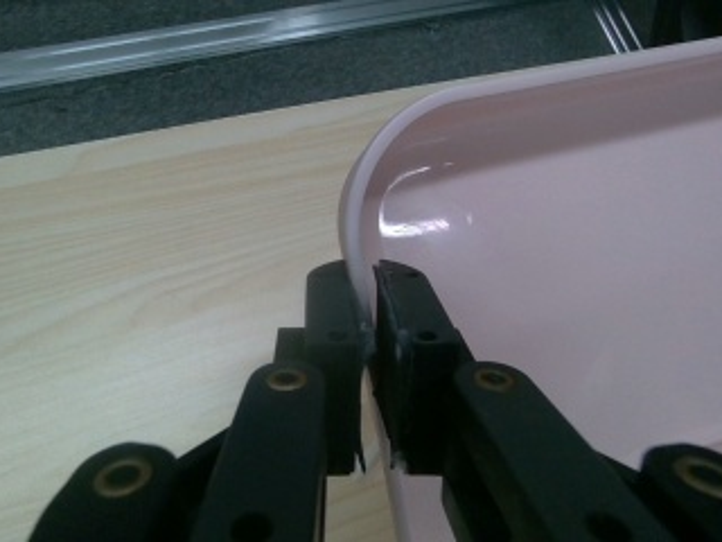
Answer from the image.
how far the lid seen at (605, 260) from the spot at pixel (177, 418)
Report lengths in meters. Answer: 0.209 meters
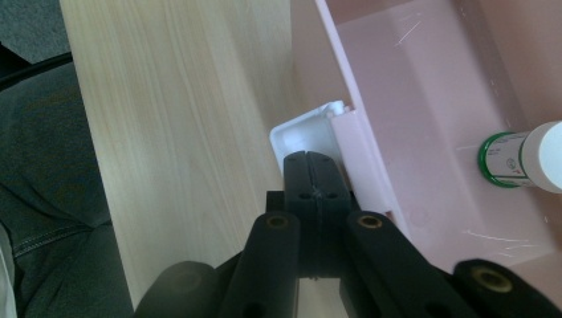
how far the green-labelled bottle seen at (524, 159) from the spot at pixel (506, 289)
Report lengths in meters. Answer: 0.145 meters
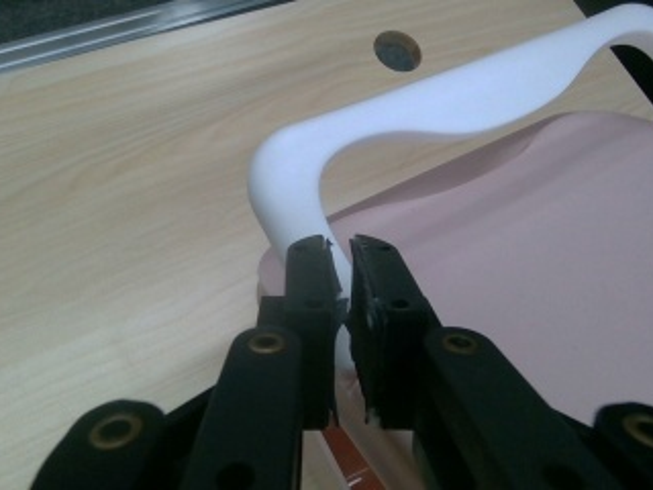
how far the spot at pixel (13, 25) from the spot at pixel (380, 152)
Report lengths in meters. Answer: 1.160 meters
